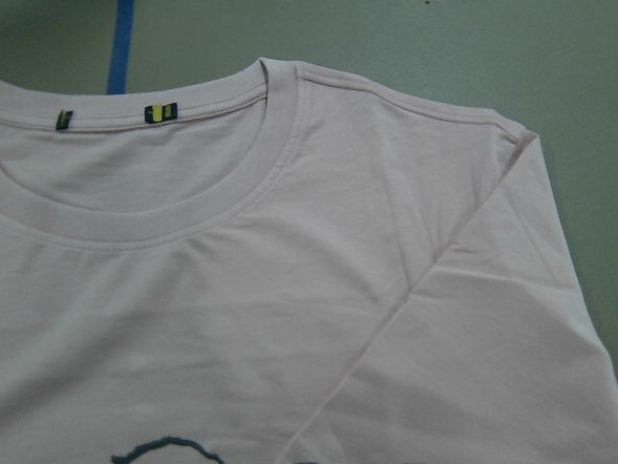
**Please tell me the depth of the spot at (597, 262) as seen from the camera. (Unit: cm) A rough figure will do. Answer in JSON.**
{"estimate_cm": 23}

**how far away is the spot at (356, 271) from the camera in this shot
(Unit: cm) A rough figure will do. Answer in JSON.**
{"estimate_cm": 23}

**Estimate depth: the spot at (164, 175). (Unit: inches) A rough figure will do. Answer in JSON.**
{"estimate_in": 10}

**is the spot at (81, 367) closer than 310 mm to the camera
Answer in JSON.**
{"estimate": true}

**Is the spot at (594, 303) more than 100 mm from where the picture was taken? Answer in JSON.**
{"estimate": true}

